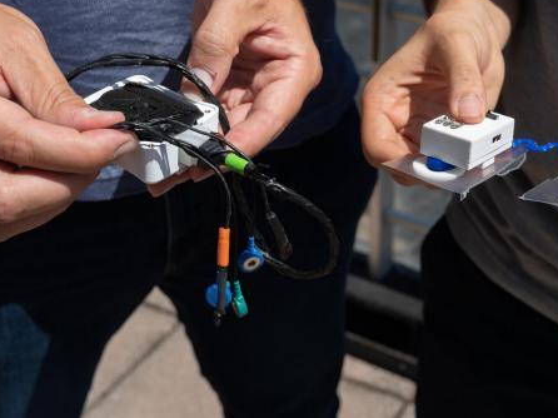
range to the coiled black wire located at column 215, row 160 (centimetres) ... 70.4
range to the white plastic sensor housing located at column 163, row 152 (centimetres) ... 71.3
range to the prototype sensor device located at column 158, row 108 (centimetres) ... 73.5
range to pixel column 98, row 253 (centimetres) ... 88.8
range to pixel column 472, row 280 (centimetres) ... 88.1
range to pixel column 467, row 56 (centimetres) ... 74.2
